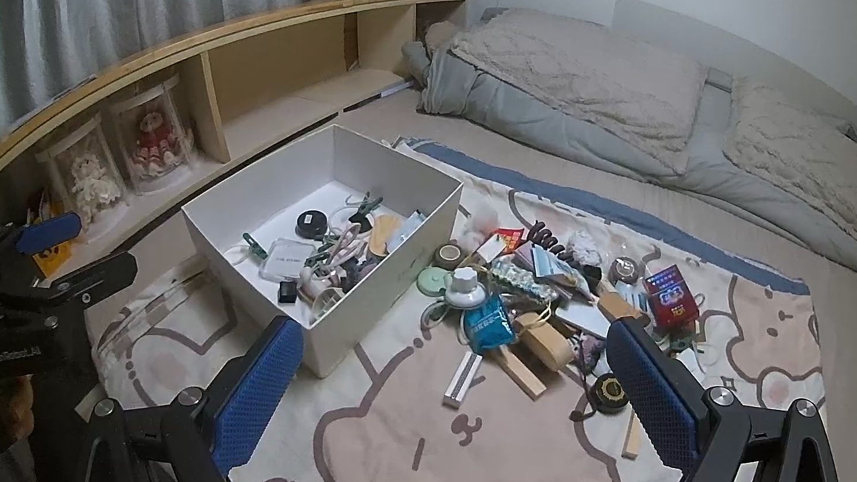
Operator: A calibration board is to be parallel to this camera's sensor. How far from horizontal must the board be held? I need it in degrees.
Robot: Approximately 49°.
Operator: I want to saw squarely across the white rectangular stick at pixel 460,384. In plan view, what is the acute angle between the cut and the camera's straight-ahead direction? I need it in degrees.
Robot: Approximately 63°.
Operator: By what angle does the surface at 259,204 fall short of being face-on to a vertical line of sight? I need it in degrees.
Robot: Approximately 83°.
